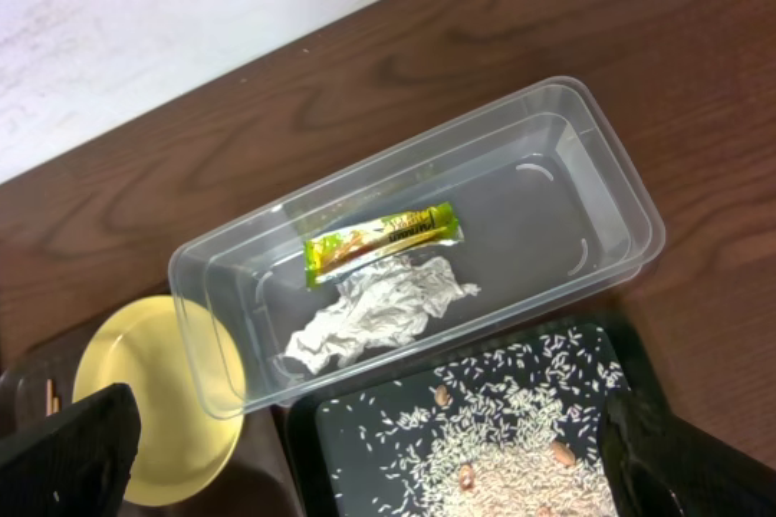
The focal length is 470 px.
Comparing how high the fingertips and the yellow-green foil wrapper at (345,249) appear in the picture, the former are lower.
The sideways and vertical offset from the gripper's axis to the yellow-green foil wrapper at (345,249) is 1.6 cm left and 8.9 cm down.
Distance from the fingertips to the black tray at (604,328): 31.9 cm.
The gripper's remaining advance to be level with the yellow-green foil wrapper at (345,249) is 29.4 cm.
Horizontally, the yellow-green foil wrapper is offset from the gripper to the left.
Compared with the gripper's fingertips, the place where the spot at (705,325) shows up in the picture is higher.
